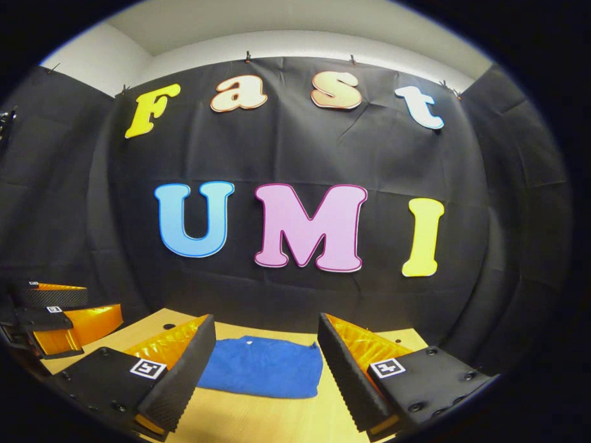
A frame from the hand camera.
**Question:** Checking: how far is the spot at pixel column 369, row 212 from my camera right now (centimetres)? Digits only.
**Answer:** 65.5

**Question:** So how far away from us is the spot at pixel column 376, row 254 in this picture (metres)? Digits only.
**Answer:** 0.651

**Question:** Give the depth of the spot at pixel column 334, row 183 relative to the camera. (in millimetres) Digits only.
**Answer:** 667

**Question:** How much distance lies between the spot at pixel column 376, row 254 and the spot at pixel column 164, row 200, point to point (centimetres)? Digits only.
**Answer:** 80.8

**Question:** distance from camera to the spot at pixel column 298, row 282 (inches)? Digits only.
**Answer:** 26.6

